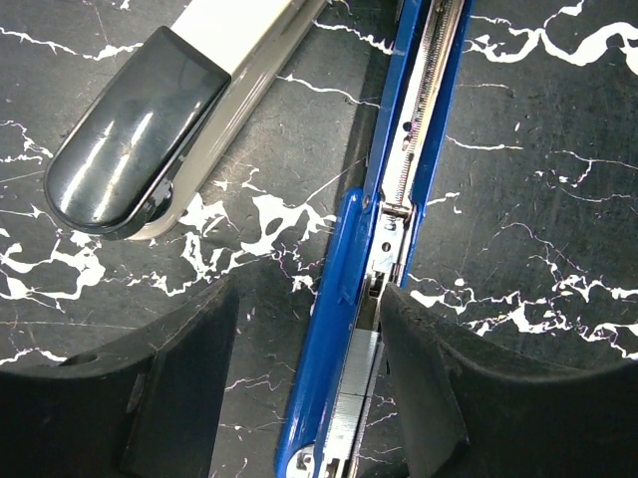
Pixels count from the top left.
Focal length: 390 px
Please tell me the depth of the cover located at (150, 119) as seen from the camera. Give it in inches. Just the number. 4.4
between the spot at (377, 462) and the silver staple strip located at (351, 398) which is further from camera spot at (377, 462)
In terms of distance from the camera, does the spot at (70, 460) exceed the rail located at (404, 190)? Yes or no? no
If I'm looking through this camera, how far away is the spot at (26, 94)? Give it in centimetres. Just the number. 15.6
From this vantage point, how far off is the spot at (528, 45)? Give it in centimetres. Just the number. 18.2
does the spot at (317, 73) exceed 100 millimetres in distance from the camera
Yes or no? yes
